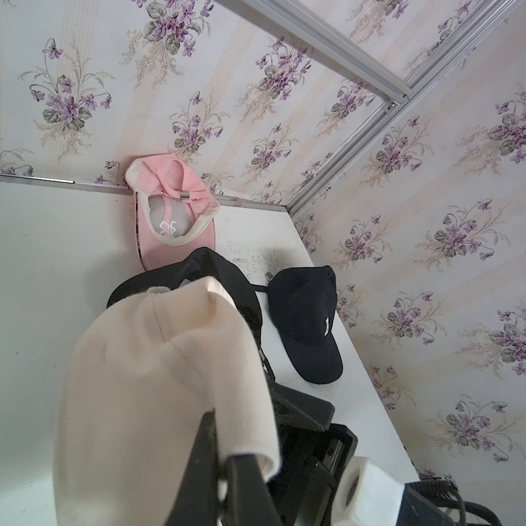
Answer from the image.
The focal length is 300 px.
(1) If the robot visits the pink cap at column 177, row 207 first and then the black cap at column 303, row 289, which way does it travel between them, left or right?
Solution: right
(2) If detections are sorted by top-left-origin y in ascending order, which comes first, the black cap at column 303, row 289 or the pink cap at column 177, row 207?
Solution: the pink cap
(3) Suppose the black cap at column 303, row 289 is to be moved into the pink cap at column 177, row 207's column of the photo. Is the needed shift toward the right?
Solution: no
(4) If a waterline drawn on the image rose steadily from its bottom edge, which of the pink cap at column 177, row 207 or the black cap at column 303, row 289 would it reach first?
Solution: the black cap
